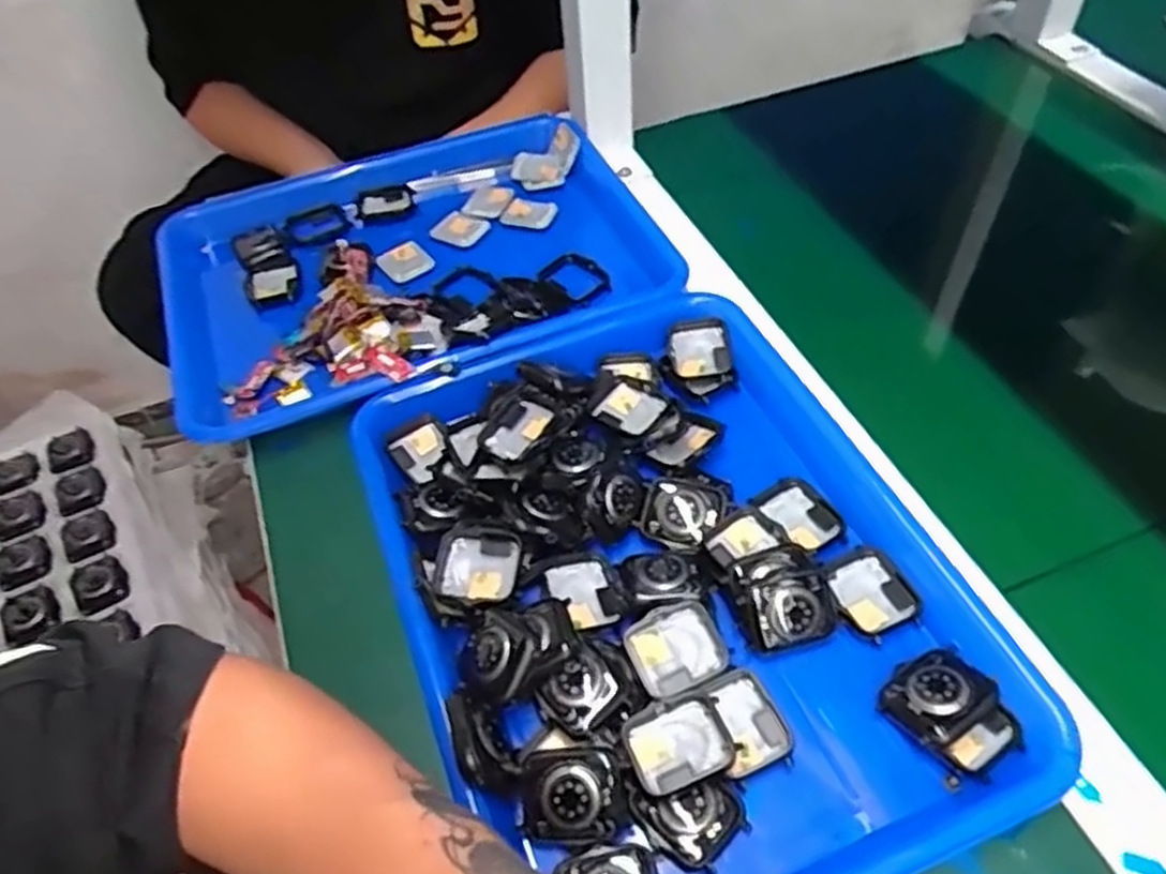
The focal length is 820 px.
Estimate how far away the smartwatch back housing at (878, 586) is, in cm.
41.1
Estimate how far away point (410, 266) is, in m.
0.576
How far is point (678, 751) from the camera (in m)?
0.346
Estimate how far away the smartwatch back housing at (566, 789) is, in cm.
34.3
